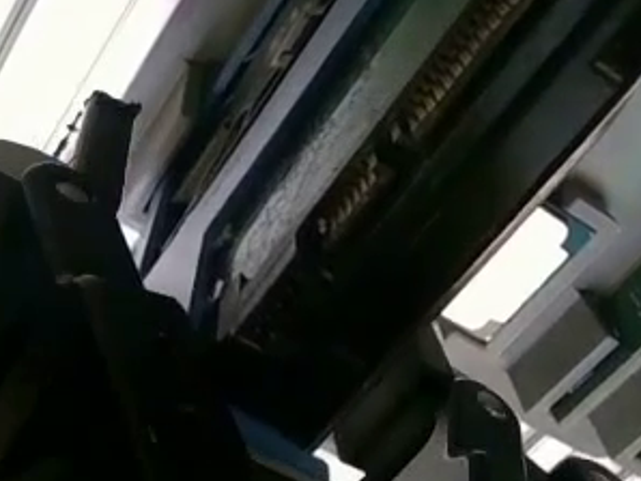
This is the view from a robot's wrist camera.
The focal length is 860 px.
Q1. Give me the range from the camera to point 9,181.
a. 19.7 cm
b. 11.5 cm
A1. b.

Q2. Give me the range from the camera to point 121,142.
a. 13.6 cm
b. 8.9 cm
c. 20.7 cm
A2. a.

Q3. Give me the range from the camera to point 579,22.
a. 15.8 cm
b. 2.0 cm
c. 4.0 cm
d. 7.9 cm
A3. d.

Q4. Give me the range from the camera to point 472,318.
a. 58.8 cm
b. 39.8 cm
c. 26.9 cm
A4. c.

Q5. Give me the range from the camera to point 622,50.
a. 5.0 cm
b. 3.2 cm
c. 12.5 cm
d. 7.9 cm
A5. d.

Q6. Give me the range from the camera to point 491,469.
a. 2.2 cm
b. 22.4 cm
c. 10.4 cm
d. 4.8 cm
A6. c.

